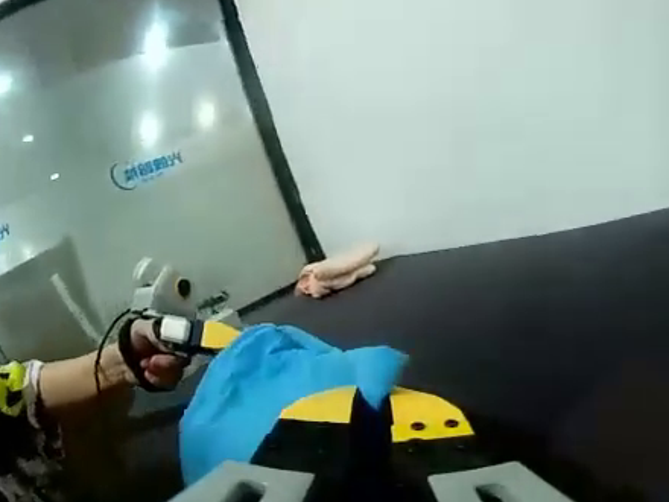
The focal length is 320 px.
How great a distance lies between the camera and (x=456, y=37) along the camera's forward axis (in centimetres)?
43.8

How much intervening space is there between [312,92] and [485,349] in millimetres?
804

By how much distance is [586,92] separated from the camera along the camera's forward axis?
312 millimetres

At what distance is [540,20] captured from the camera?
1.021 feet

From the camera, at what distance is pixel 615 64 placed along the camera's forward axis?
25.5cm

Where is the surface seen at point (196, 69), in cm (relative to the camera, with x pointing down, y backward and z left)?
(-64.0, -95.1, 52.0)

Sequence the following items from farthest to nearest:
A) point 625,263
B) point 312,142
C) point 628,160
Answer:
point 312,142 > point 628,160 > point 625,263

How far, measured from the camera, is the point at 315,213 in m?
1.049

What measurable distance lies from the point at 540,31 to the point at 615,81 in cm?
13.7

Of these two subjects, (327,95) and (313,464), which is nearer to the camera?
(313,464)

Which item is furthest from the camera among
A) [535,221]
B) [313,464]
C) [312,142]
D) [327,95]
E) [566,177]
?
[312,142]

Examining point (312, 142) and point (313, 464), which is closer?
point (313, 464)

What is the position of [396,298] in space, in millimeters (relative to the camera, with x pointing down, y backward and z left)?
(78, -510, -98)

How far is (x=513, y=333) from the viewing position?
25.3 cm

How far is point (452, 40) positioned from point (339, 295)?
556 millimetres

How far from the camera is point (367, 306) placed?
1.757 feet

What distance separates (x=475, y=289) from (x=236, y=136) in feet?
3.072

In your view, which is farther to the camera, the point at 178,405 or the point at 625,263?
the point at 178,405

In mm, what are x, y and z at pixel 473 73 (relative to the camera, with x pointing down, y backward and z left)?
(-304, -451, -230)

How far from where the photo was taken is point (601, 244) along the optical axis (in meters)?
0.310

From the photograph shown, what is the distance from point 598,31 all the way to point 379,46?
445mm

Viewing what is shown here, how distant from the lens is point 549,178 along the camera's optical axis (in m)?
0.423

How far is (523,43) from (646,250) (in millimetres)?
354
